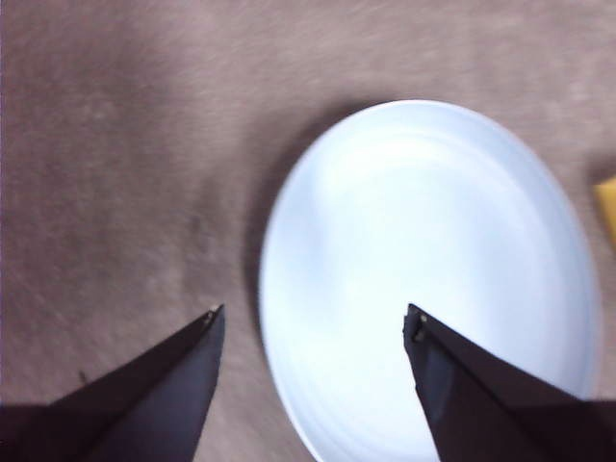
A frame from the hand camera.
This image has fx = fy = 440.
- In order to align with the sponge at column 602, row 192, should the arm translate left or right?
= right
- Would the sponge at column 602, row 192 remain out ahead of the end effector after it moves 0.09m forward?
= yes
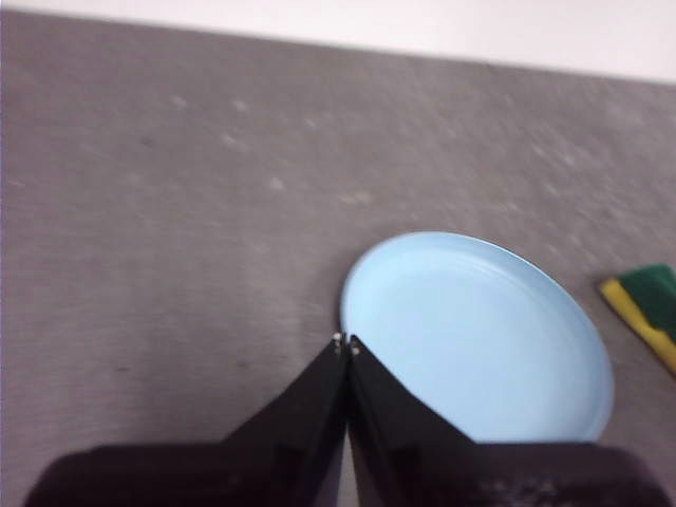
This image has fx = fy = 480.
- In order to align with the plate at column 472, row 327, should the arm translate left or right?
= right
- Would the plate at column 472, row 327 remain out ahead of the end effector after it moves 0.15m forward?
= yes
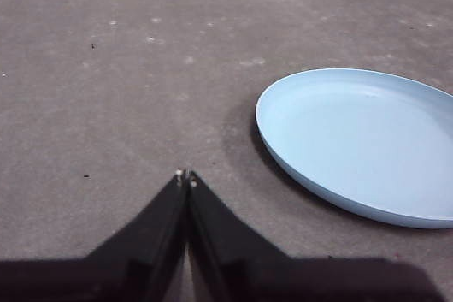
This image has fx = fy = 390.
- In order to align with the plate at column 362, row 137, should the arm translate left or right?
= right
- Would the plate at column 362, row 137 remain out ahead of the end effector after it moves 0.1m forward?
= yes
